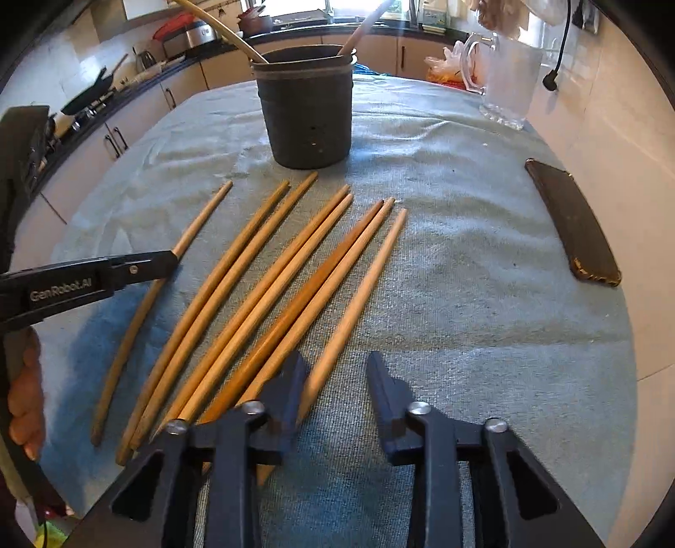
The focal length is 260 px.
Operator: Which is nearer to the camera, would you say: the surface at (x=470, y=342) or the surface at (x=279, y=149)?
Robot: The surface at (x=470, y=342) sits closer.
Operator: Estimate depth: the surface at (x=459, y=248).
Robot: Roughly 0.16 meters from the viewpoint.
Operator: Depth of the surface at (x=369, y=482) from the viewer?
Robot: The surface at (x=369, y=482) sits about 0.10 meters away.
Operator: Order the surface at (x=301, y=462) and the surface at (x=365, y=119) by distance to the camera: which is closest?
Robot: The surface at (x=301, y=462) is nearer.
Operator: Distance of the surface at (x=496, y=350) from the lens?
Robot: 0.12 meters or so.
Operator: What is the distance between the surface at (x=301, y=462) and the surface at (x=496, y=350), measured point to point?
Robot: I get 0.12 meters.
